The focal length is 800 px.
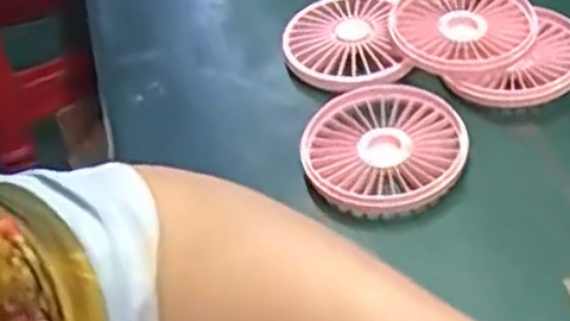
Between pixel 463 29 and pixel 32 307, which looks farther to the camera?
pixel 463 29

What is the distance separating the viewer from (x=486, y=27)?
47.2 centimetres

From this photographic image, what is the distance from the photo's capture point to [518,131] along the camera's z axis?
43.4cm

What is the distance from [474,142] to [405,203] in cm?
5.8

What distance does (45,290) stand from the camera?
0.255m

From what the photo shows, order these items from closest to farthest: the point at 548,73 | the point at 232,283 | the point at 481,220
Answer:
1. the point at 232,283
2. the point at 481,220
3. the point at 548,73

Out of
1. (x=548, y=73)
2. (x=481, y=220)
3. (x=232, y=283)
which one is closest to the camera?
(x=232, y=283)

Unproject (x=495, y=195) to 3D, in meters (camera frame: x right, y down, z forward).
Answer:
(0.111, 0.019, 0.408)

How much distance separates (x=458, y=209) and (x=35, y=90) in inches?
44.28

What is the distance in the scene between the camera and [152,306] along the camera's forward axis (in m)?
0.287

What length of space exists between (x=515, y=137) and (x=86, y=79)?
3.455 ft

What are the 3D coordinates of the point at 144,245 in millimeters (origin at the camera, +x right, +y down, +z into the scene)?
(-49, 30, 293)

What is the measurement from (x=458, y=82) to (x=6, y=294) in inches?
11.57

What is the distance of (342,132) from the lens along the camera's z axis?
1.465 feet

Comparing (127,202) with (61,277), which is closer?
(61,277)

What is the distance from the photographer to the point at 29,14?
139.5 centimetres

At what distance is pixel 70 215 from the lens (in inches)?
10.76

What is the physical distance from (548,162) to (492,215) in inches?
1.89

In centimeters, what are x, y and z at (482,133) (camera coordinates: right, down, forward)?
(10.9, -1.5, 43.1)

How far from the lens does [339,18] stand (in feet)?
1.659

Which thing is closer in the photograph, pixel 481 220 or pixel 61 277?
pixel 61 277

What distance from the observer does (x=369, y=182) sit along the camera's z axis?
0.419 metres
